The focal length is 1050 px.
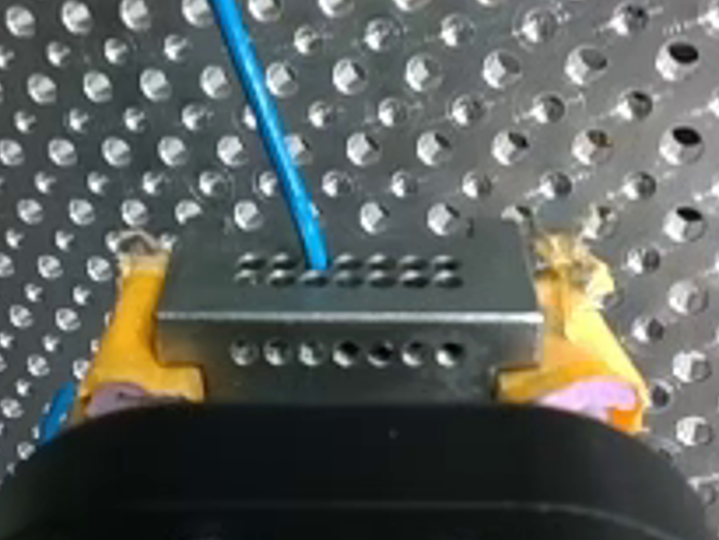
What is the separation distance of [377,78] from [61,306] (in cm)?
15.1

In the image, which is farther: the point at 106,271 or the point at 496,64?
the point at 106,271

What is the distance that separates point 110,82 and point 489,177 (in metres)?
0.12

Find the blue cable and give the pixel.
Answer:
(243,47)

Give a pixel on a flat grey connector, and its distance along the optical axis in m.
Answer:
(345, 303), 0.122 m

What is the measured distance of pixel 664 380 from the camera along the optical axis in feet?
0.94

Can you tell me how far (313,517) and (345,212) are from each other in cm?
22.5

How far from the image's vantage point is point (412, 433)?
89 mm

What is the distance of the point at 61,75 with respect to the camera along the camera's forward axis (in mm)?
319

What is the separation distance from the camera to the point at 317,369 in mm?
124

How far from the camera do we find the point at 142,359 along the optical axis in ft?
0.41

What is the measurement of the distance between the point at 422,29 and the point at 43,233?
15.5 centimetres

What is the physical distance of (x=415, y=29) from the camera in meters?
0.27

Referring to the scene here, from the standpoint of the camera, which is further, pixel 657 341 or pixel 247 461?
pixel 657 341

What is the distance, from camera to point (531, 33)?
0.26 m

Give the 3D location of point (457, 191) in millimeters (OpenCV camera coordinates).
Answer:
(27, -21, 285)

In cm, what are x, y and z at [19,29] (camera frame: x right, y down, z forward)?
(-10.3, -7.3, 31.8)

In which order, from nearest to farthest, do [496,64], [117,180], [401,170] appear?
[496,64], [401,170], [117,180]

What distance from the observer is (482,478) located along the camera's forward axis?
0.08 m
